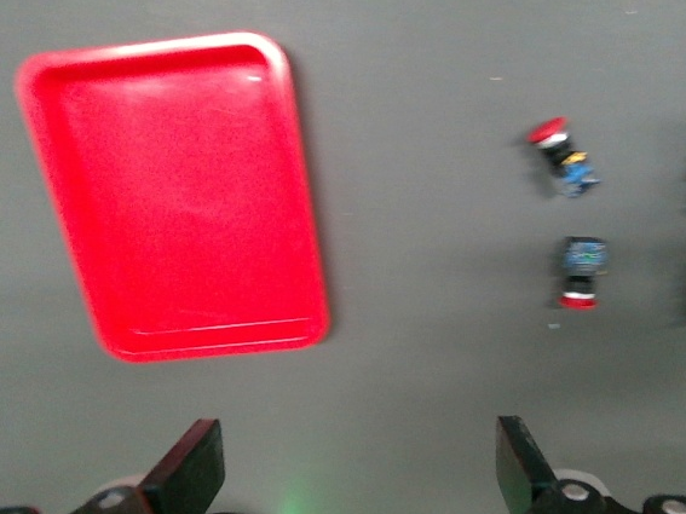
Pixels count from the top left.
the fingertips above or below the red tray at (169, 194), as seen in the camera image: Below.
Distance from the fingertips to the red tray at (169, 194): 17.3 inches.
